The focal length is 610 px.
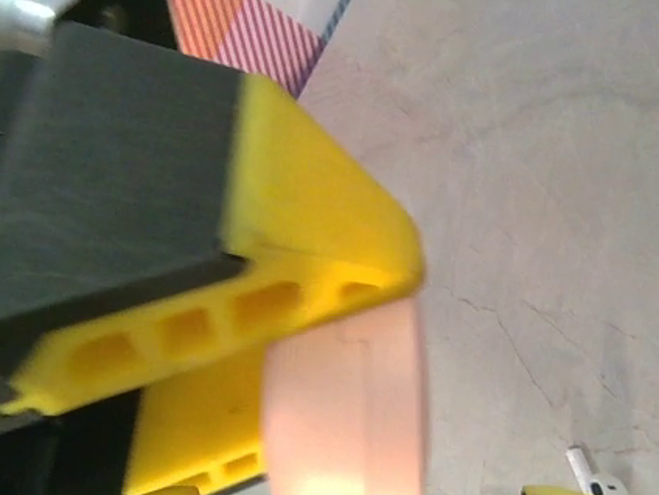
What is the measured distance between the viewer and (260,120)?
90 mm

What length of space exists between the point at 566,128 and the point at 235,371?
242 mm

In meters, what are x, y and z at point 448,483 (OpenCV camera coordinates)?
(0.057, 0.113, 0.284)

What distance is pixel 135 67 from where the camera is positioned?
3.69 inches

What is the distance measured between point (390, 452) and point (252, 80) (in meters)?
0.059

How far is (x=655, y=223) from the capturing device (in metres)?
0.249

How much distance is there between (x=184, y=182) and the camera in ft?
0.268

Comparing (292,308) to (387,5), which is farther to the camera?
(387,5)

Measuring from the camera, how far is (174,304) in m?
0.078

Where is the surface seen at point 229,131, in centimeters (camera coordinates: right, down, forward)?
(-1.4, -1.6, 8.8)

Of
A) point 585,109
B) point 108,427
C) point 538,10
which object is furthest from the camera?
point 538,10

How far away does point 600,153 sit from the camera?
0.285 m

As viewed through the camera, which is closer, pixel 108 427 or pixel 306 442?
pixel 306 442

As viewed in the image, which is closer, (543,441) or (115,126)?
(115,126)

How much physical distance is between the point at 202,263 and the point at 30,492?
83 millimetres

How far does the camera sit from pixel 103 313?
0.075 meters

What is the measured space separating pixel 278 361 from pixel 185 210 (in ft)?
0.094

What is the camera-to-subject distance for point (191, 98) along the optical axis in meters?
0.091

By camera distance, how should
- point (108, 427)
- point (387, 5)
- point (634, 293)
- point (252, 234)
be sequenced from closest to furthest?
point (252, 234) → point (108, 427) → point (634, 293) → point (387, 5)

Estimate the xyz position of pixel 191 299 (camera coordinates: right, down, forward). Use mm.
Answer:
(-18, 7, 79)

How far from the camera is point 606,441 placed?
0.230 metres

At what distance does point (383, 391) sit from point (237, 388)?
0.048m

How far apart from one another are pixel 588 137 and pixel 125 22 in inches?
8.92
